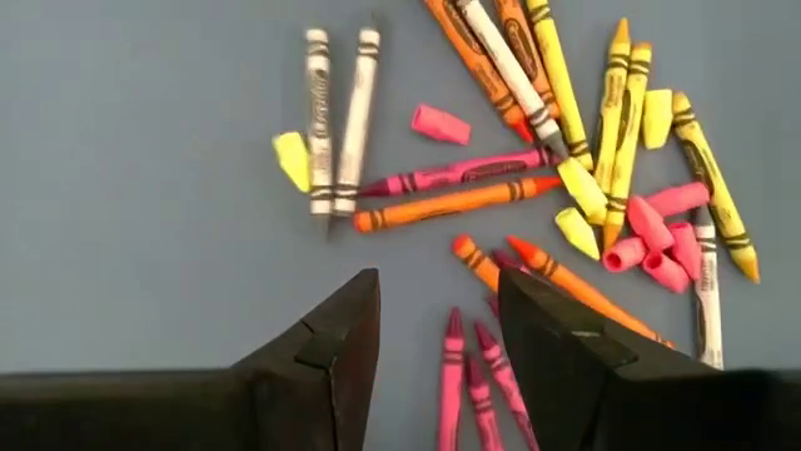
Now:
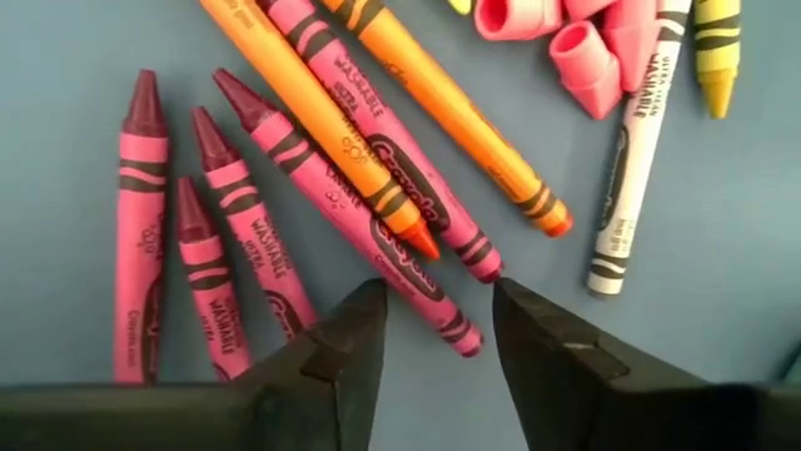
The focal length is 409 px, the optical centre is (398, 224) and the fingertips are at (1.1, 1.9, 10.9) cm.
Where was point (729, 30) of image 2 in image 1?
[742, 240]
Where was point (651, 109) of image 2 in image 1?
[710, 287]
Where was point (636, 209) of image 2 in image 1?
[719, 343]
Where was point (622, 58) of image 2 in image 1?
[684, 264]
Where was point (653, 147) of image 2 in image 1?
[718, 307]
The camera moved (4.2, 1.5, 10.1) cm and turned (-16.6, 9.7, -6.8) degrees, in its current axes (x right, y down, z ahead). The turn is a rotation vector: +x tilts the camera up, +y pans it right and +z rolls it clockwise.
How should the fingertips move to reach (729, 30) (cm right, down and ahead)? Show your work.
Same point in image 1: (742, 240)
Lens distortion: small
Corrected for the turn = (742, 240) rotated by (16.6, -9.7, 6.8) degrees = (645, 158)
Parallax in y = 158 - 30 = 128 px
Pixels from centre = 158 - 224 = -66 px
Depth = (focal length * move down - pixels from centre * move ahead) / parallax = (409 * 1.5 - (-66) * 10.1) / 128 = (613.5 - (-666.6)) / 128 = 1280.1 / 128 = 10.0 cm
Right of the camera = (x - centre x) * depth / focal length = (729 - 398) * 10.0 / 409 = 8.1 cm
Down from the camera = (y - centre y) * depth / focal length = (30 - 224) * 10.0 / 409 = -4.7 cm
From the fingertips = (right, down, depth) - fingertips = (8.1, -4.7, 10.0) - (1.1, 1.9, 10.9) = (7.0, -6.6, -0.9) cm
Between the fingers? no
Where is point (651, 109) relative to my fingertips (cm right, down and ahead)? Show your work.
Same point in image 1: (710, 287)
Lens distortion: small
Corrected for the turn = (710, 287) rotated by (16.6, -9.7, 6.8) degrees = (607, 196)
Parallax in y = 196 - 109 = 87 px
Pixels from centre = 196 - 224 = -28 px
Depth = (focal length * move down - pixels from centre * move ahead) / parallax = (409 * 1.5 - (-28) * 10.1) / 87 = (613.5 - (-282.8)) / 87 = 896.3 / 87 = 10.3 cm
Right of the camera = (x - centre x) * depth / focal length = (651 - 398) * 10.3 / 409 = 6.4 cm
Down from the camera = (y - centre y) * depth / focal length = (109 - 224) * 10.3 / 409 = -2.9 cm
From the fingertips = (right, down, depth) - fingertips = (6.4, -2.9, 10.3) - (1.1, 1.9, 10.9) = (5.3, -4.8, -0.6) cm
Between the fingers? no
